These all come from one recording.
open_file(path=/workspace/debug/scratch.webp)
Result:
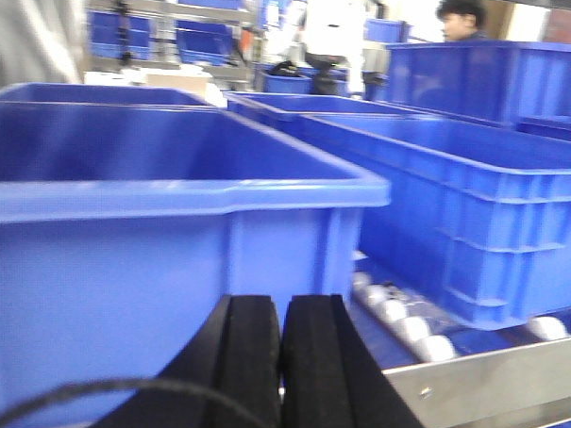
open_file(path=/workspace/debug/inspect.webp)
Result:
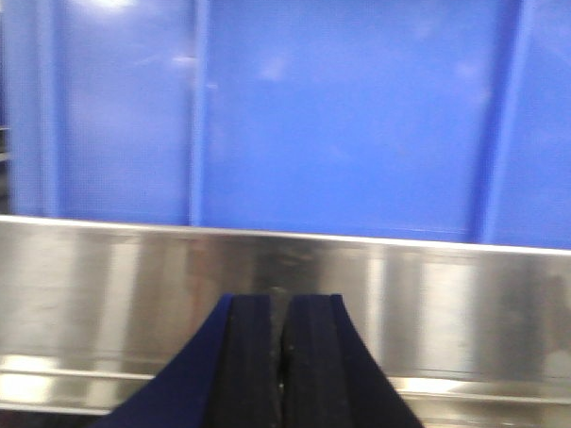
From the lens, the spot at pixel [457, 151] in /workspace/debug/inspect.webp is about 0.22 meters away.
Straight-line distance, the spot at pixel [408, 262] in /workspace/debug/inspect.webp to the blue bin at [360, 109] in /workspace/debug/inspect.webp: 0.07 meters.
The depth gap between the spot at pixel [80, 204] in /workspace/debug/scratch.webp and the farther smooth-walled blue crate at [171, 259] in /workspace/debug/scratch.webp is 0.04 meters.
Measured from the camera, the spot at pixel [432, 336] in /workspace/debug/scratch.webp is 0.45 meters away.
